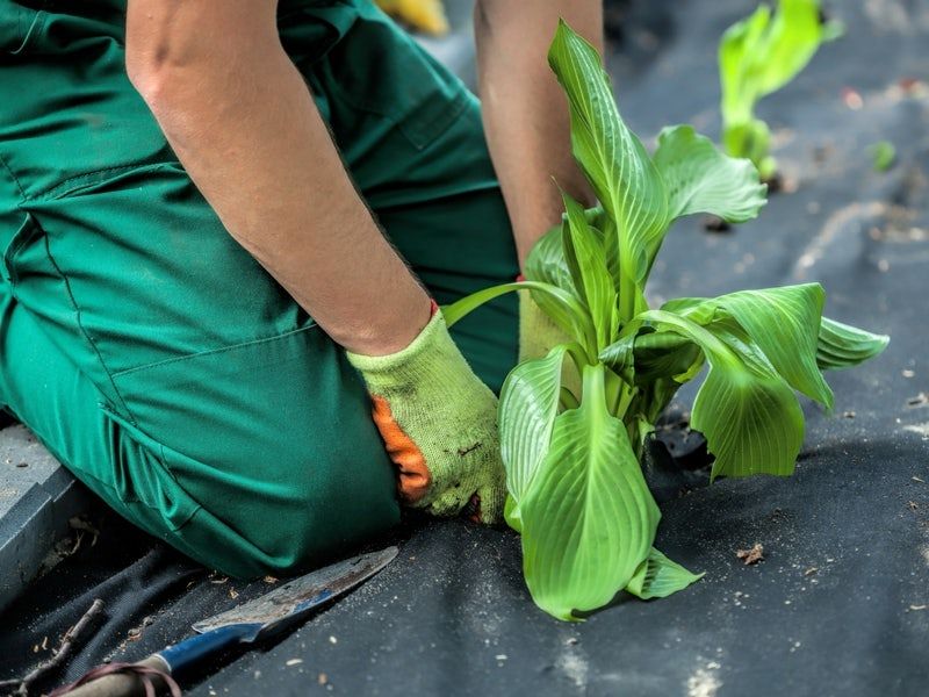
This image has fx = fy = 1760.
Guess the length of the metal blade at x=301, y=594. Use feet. 0.5 feet
